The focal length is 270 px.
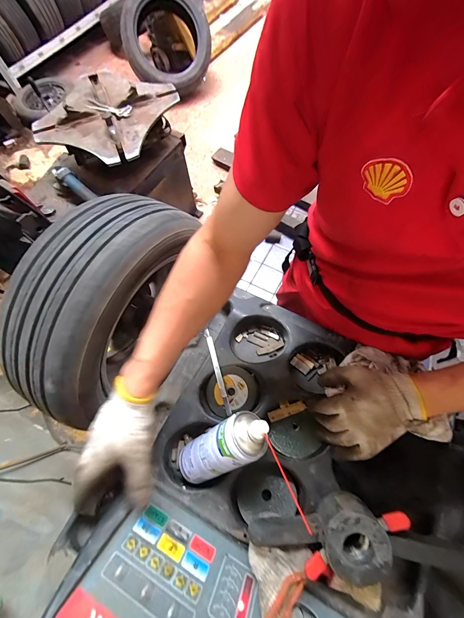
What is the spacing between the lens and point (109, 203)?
57.8cm

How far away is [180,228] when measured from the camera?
0.621 meters

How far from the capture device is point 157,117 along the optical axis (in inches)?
46.25

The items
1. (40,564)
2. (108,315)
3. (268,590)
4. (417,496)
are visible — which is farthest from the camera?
(40,564)

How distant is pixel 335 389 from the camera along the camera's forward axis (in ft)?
1.520

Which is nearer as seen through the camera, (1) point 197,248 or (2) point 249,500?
(1) point 197,248

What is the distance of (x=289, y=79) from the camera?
18.9 cm

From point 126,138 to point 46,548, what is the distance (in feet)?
4.482

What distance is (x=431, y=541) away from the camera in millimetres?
359

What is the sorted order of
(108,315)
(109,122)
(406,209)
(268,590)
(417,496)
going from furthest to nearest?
(109,122) > (108,315) > (417,496) > (268,590) > (406,209)

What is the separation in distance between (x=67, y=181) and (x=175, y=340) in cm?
117.8

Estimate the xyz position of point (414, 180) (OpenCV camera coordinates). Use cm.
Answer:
(13.1, -9.2, 19.5)

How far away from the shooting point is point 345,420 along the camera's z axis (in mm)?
426

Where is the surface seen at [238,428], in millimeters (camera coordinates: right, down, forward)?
(9, 168, 381)

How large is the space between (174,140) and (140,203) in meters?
0.958

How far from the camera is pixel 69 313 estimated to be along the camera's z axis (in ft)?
1.517

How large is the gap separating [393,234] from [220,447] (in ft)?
1.095

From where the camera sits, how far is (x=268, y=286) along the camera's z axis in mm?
1584

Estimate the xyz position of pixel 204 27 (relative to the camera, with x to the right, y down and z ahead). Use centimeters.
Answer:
(-21.0, -214.8, 207.3)

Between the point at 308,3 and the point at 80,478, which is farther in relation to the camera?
the point at 80,478

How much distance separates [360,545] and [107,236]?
63.6 centimetres

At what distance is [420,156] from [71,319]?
50.5cm
